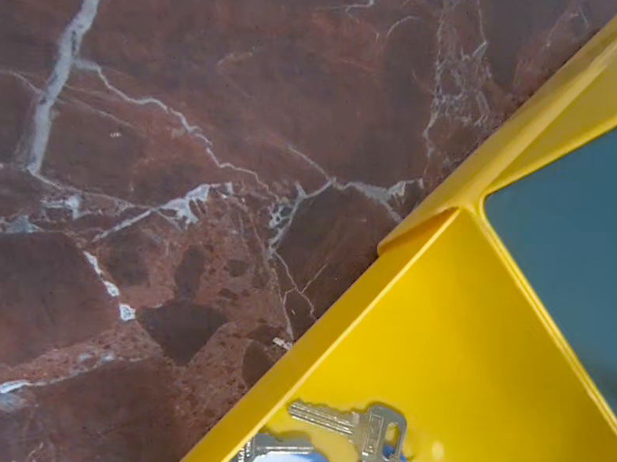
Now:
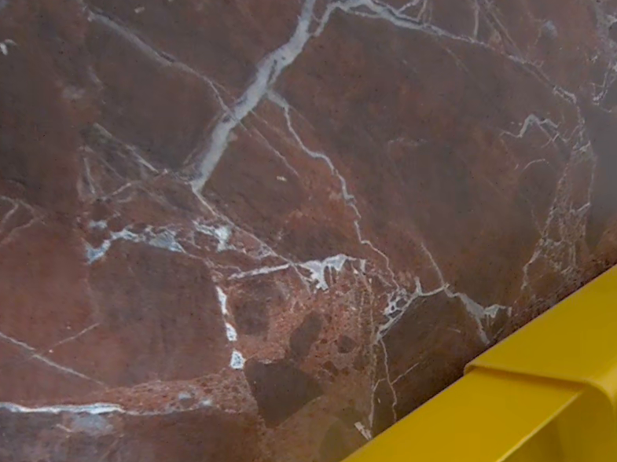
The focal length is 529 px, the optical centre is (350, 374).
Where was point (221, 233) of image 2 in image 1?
[72, 203]
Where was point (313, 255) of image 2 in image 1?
[173, 194]
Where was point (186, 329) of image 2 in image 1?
[67, 298]
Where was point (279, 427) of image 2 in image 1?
[191, 362]
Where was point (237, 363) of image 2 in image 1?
[128, 314]
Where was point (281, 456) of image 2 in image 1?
[202, 388]
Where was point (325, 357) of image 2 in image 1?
[219, 286]
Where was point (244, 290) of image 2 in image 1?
[112, 247]
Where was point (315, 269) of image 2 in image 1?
[179, 206]
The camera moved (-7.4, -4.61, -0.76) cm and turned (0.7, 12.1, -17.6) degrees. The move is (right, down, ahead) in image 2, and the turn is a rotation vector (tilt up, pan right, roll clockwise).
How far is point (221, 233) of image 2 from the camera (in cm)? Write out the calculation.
Match in image 1: (72, 203)
Lens distortion: small, but non-square pixels can throw off triangulation
Estimated depth ≈ 17.9 cm
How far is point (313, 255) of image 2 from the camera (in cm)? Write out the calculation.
Match in image 1: (173, 194)
Lens distortion: small, but non-square pixels can throw off triangulation
Estimated depth ≈ 19.9 cm
